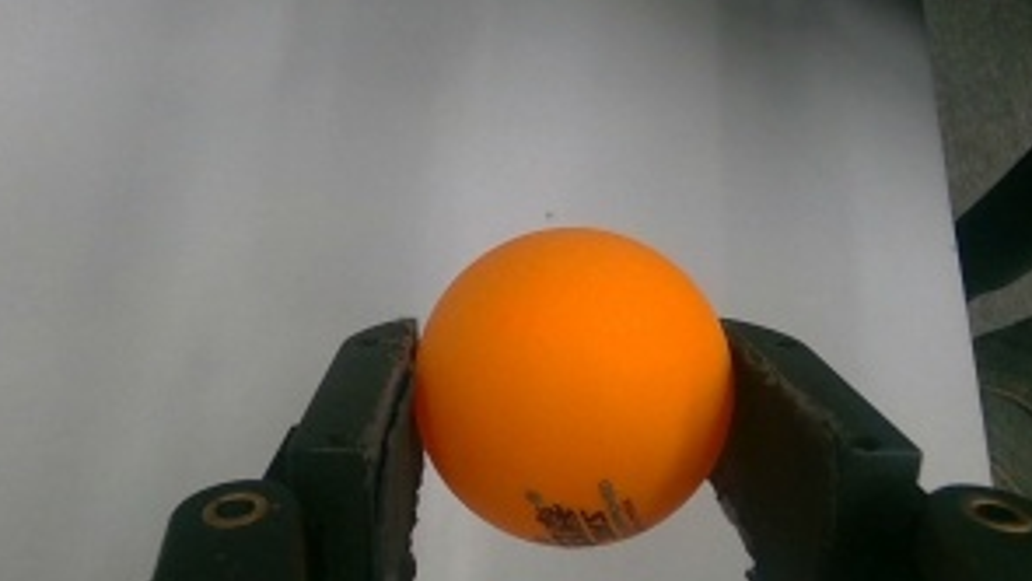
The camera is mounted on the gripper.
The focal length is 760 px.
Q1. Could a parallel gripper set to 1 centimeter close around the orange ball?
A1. Nope.

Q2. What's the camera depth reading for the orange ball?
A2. 7.1 centimeters.

